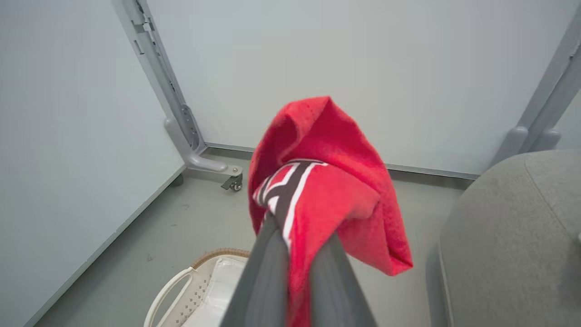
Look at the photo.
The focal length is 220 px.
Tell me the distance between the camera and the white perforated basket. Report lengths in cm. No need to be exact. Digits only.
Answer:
39
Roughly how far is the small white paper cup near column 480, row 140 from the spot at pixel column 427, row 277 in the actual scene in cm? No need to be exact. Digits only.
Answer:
Not in this picture
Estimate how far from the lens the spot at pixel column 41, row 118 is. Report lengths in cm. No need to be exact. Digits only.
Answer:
40
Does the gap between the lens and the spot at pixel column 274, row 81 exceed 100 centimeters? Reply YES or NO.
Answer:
NO
